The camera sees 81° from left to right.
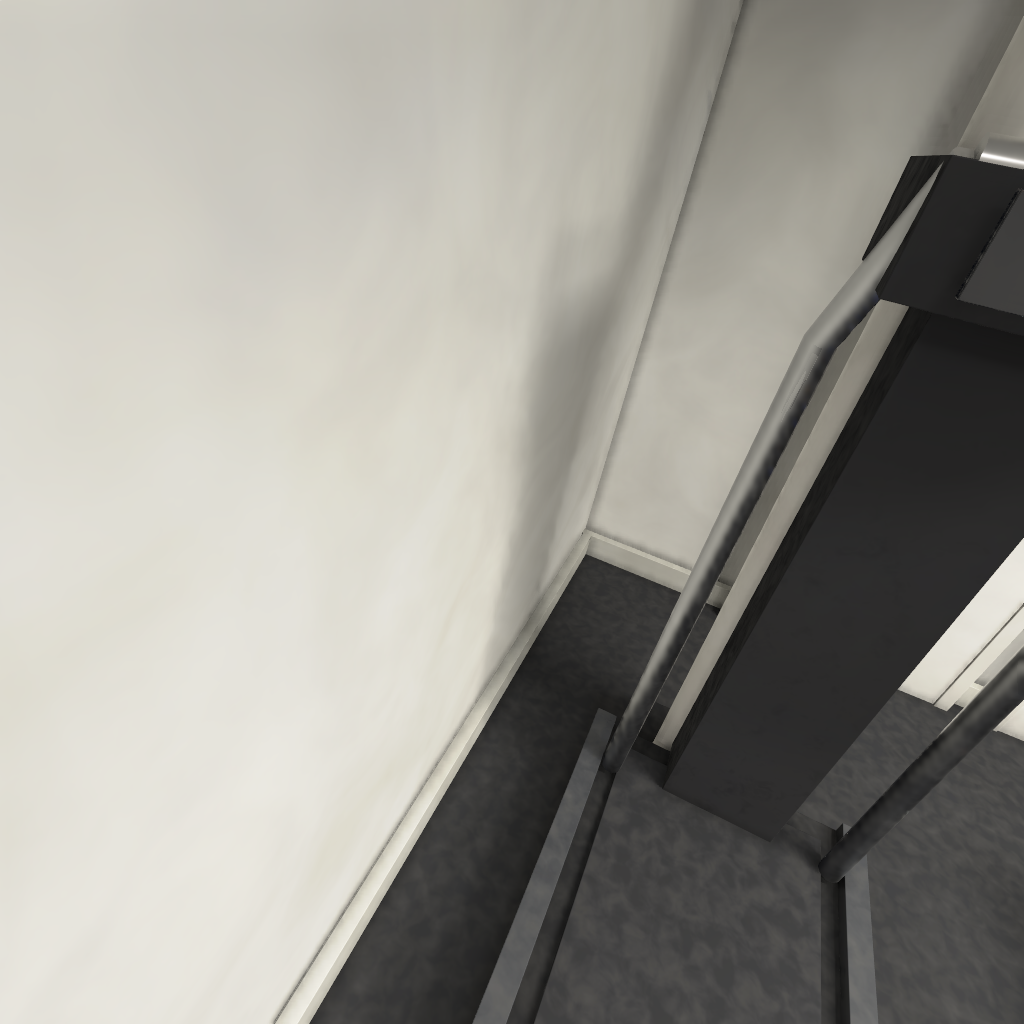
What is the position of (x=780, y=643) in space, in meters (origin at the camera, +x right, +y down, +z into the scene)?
(0.580, 0.284, 1.289)

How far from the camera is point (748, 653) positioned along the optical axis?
1335mm

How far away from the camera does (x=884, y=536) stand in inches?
43.11

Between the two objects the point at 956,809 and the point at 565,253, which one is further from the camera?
the point at 956,809

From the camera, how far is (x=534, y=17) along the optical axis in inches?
27.60

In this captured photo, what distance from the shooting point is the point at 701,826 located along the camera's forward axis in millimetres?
1590

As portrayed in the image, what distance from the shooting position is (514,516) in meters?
1.487

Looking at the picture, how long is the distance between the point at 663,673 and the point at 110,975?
3.675ft

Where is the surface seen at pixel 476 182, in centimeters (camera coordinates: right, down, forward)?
(-4.3, -39.6, 71.8)

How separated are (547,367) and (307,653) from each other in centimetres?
78.4

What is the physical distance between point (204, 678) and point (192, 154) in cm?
45.5

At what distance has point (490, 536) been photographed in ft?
4.438

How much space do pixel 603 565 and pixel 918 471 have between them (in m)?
1.793

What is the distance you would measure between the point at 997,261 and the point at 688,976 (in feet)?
4.756

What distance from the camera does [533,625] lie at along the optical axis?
2218 millimetres

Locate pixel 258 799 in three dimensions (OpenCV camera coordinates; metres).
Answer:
(-0.334, 0.379, 0.788)

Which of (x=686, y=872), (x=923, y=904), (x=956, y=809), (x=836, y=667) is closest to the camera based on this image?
(x=836, y=667)

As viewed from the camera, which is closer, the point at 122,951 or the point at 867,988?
the point at 122,951

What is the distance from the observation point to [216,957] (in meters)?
0.847

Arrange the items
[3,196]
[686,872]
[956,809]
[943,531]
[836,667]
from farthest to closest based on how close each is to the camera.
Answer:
[956,809]
[686,872]
[836,667]
[943,531]
[3,196]

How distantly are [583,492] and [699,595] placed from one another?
1125mm

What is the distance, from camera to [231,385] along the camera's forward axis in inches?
18.95

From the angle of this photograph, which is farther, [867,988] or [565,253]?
[867,988]
